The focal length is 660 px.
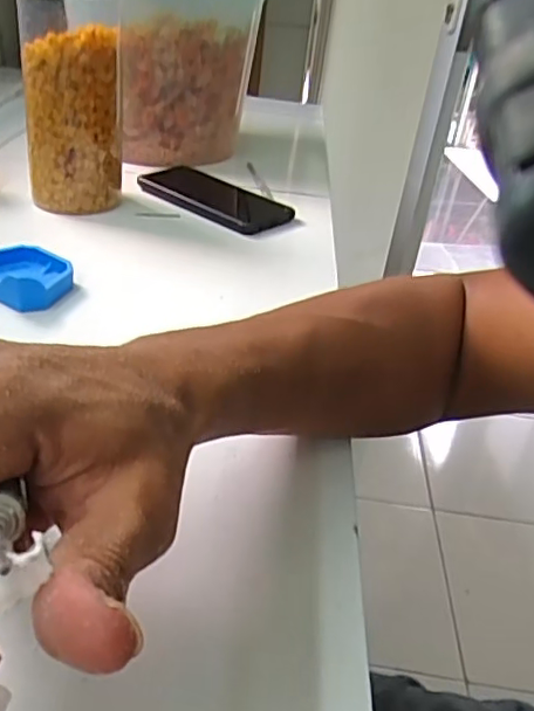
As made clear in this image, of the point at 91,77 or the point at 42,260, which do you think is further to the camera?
the point at 91,77

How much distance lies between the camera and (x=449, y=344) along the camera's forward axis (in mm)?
380

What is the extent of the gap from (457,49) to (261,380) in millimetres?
1212

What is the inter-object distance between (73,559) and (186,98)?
682mm

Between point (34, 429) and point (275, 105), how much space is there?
1.085m

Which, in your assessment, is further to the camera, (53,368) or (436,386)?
(436,386)

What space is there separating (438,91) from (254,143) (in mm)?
564

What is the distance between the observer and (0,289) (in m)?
0.461

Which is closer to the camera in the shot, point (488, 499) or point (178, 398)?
point (178, 398)

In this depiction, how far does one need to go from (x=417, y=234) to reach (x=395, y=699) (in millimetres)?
1188

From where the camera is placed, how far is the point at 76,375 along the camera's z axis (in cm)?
20.3

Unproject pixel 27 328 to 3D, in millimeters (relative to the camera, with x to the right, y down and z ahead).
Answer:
(-167, -19, 447)

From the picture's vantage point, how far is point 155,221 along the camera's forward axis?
633mm

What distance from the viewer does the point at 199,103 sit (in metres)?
0.761

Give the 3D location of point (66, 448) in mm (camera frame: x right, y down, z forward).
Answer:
(-59, 27, 188)

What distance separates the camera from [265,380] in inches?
11.08

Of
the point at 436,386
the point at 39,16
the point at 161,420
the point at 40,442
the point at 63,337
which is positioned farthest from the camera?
the point at 39,16

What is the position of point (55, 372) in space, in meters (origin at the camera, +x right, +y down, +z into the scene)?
(-0.065, 0.005, 0.199)

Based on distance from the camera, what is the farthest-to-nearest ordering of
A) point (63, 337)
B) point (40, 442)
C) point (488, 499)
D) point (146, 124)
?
point (488, 499), point (146, 124), point (63, 337), point (40, 442)

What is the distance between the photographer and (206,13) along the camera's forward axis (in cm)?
77.1

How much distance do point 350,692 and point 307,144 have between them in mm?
842

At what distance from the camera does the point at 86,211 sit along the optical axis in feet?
2.063

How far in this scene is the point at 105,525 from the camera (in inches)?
6.93
